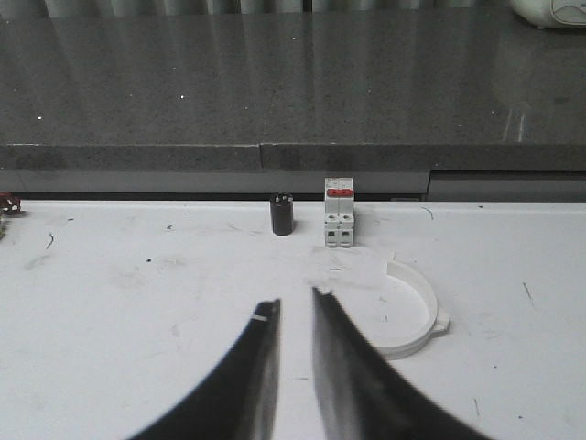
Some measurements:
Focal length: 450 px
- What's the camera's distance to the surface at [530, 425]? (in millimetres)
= 383
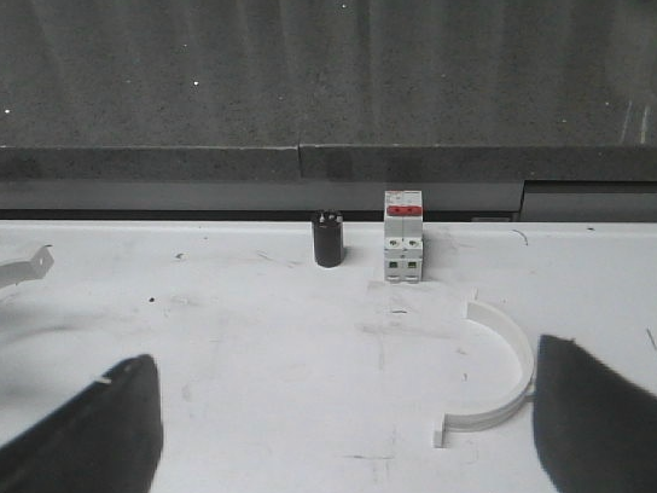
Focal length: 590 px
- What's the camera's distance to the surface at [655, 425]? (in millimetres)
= 82
